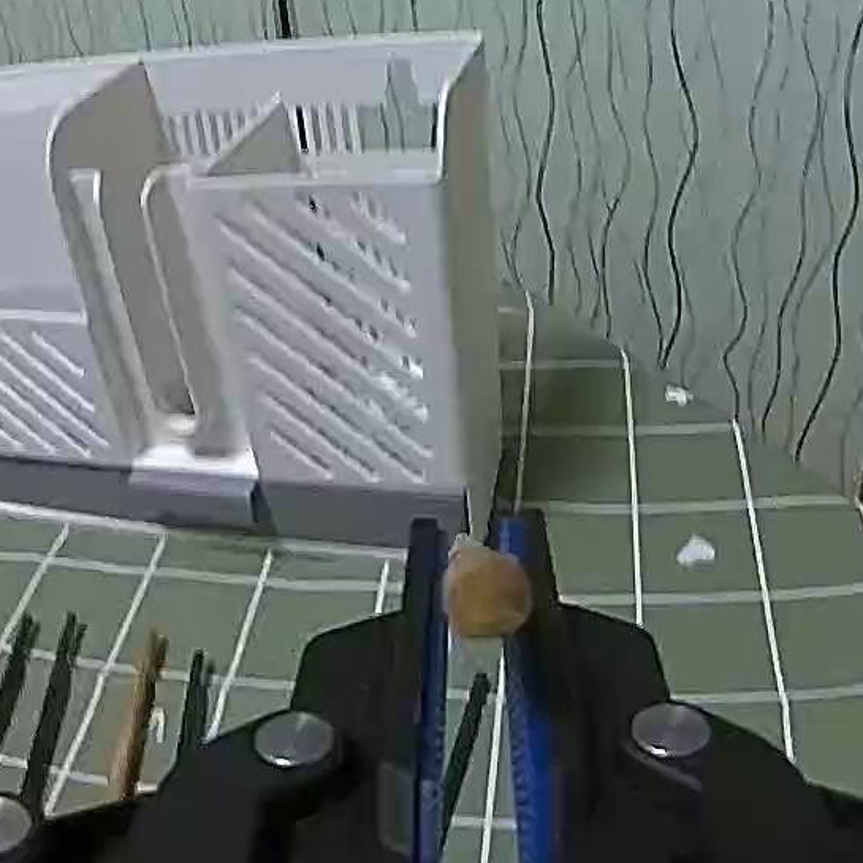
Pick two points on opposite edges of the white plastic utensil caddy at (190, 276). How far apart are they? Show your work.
Actual size ~ 18.4 cm
Endpoints: (177, 51), (205, 521)
Apparent size = sqrt((205 - 177)**2 + (521 - 51)**2) = 471 px
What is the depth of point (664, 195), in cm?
64.7
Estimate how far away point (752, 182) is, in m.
0.618
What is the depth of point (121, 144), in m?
0.347
